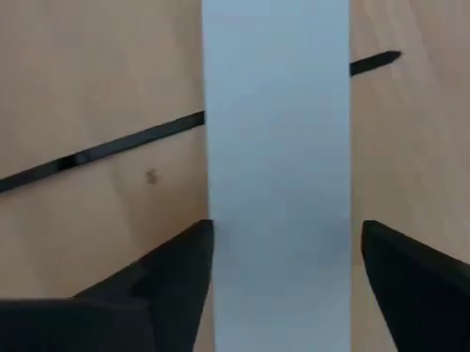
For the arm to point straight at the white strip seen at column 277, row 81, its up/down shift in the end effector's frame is 4.8 centimetres up.
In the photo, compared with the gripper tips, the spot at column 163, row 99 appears higher.
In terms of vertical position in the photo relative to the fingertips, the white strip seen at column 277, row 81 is further up.
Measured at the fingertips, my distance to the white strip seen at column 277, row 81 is 5.4 centimetres.
